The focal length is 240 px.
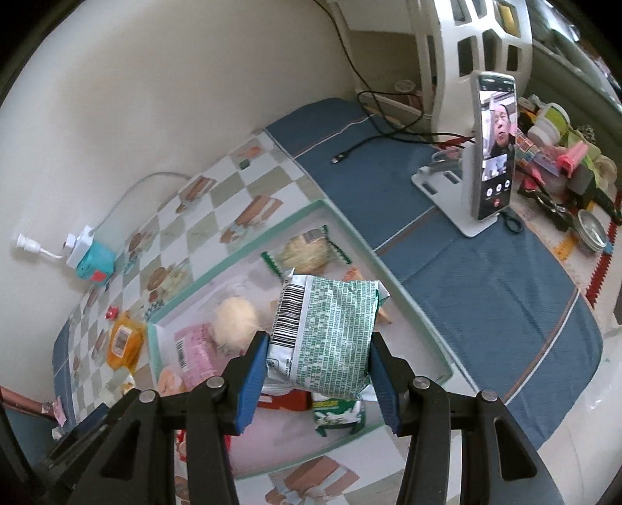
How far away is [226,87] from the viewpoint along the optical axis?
0.340 meters

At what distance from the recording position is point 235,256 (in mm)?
276

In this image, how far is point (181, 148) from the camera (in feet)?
1.281

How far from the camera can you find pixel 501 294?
19.2 centimetres

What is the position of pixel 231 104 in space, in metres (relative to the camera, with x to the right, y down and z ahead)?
(-0.170, -0.345, 0.375)

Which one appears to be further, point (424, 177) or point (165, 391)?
point (424, 177)

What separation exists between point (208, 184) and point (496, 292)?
48.6 centimetres

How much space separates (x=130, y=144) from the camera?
31.3 centimetres

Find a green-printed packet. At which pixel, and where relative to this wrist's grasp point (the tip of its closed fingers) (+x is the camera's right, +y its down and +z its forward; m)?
(327, 334), offset (0.005, -0.007, -0.017)

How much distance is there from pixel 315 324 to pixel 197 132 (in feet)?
1.577

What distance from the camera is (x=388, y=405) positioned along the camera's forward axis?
0.074m

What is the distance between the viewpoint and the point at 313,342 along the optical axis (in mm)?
111

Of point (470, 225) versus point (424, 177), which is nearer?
point (470, 225)

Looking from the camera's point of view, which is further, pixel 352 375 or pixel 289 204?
pixel 289 204

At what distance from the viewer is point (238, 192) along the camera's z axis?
365 millimetres

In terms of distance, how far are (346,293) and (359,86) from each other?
0.531m

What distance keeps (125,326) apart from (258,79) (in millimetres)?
514

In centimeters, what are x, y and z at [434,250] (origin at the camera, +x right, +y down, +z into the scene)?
(12.8, -2.5, 23.4)
